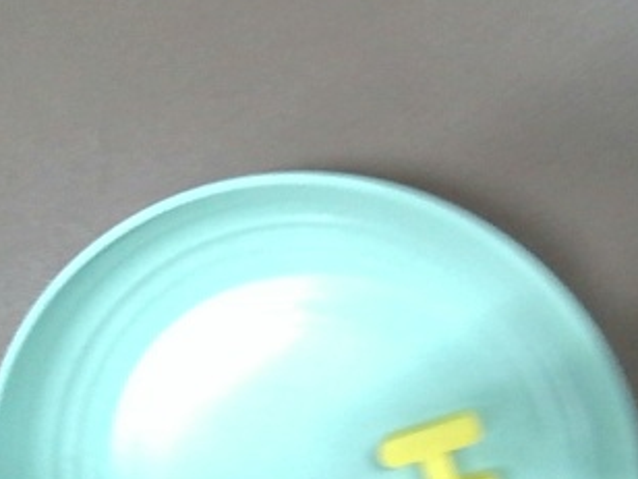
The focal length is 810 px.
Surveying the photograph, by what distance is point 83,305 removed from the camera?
25.0 centimetres

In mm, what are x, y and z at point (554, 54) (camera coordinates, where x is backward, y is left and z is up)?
(-245, -71, 55)

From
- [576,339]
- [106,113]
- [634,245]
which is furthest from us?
[106,113]

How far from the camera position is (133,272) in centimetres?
25.0

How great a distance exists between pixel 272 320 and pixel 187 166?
0.182 ft

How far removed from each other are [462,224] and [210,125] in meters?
0.09

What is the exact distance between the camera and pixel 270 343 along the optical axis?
0.833 feet

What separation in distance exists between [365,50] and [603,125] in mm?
75

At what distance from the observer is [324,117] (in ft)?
0.84

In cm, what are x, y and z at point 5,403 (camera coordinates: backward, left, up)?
(-24.5, 9.5, -5.0)

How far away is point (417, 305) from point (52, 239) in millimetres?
121

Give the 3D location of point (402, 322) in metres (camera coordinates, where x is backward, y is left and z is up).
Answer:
(-0.247, -0.026, -0.026)

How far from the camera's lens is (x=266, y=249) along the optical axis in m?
0.25

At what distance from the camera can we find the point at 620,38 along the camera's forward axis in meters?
0.24

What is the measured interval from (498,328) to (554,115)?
67mm

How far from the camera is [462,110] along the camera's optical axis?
9.82 inches

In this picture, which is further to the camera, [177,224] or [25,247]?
[25,247]

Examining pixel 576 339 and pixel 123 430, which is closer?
pixel 576 339

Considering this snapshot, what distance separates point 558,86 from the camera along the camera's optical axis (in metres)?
0.24

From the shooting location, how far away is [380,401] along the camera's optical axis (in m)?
0.25

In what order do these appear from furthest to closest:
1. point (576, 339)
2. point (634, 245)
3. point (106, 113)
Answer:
point (106, 113) → point (634, 245) → point (576, 339)

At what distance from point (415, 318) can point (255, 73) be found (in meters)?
0.09

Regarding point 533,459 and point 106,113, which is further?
point 106,113
